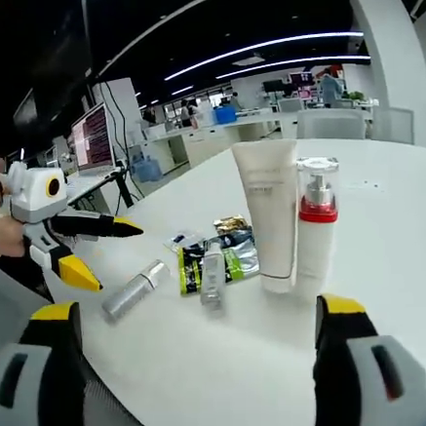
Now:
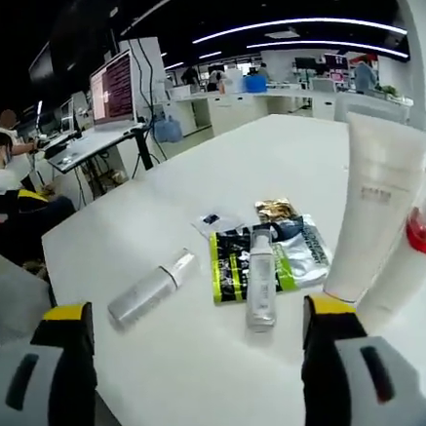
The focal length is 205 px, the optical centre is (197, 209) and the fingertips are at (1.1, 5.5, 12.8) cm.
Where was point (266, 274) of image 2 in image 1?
[214, 267]
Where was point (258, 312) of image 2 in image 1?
[207, 292]
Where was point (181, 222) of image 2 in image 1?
[156, 244]
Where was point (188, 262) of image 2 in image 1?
[160, 269]
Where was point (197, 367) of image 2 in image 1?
[170, 341]
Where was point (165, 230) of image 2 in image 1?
[143, 251]
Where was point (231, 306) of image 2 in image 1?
[194, 296]
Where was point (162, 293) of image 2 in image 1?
[142, 292]
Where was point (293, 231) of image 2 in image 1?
[243, 238]
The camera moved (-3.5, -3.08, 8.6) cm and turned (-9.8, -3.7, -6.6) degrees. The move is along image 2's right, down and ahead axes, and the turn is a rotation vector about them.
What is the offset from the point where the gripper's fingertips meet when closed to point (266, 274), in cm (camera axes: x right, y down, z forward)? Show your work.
In image 1: (214, 267)
Lens distortion: too large to triangulate
Depth ≈ 19.2 cm
Right of the camera ≈ 7.0 cm
Down from the camera ≈ 6.5 cm
Offset = (right, down, depth) - fingertips = (7.0, 6.5, 19.2) - (1.1, 5.5, 12.8) = (5.9, 1.0, 6.4) cm
Between the fingers? no
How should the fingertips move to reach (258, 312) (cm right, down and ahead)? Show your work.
In image 1: (207, 292)
Lens distortion: too large to triangulate
Depth ≈ 16.1 cm
Right of the camera ≈ 5.5 cm
Down from the camera ≈ 9.2 cm
Offset = (right, down, depth) - fingertips = (5.5, 9.2, 16.1) - (1.1, 5.5, 12.8) = (4.4, 3.7, 3.3) cm
Between the fingers? no
